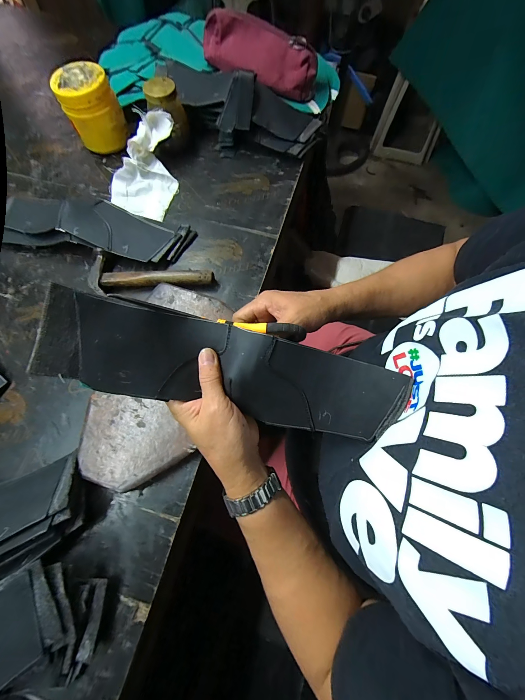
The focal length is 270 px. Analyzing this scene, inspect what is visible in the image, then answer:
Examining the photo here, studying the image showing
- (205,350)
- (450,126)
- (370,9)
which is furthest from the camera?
(450,126)

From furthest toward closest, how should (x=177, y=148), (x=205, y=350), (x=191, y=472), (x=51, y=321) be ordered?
(x=177, y=148), (x=191, y=472), (x=205, y=350), (x=51, y=321)

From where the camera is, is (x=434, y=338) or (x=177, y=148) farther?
(x=177, y=148)

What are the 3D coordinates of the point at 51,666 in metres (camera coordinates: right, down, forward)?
(-0.197, 0.297, 0.246)

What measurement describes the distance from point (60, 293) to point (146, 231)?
288 millimetres

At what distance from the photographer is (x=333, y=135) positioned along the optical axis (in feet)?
5.265

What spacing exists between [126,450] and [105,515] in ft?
0.251

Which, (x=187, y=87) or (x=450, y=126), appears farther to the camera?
(x=450, y=126)

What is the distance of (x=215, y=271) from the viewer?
1.450 ft

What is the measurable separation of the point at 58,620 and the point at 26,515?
10.2 centimetres

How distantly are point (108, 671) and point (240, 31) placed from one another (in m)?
0.985

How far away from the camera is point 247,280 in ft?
1.427

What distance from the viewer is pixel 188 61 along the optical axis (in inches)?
22.86

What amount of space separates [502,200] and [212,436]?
2.004m

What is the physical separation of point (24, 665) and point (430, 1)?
211.1 cm

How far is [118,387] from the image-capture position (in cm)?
22.3

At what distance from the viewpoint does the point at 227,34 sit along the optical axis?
1.840ft

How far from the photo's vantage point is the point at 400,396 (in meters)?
0.239

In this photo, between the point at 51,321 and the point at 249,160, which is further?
the point at 249,160

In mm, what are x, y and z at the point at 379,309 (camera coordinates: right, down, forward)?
(148, -50, 340)

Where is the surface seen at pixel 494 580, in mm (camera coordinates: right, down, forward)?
(109, 109, 124)

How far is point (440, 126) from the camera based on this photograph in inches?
56.38

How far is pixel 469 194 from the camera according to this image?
1.427m
